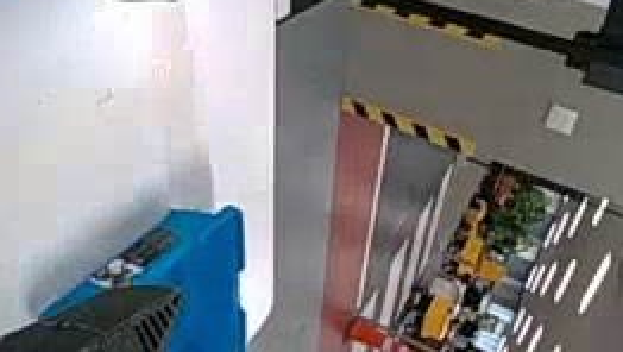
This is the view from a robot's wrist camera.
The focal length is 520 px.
depth of the surface at (521, 103): 2.38 metres
the surface at (517, 269) depth: 11.08 metres
the surface at (521, 103) to the surface at (495, 205) straight line: 9.30 metres
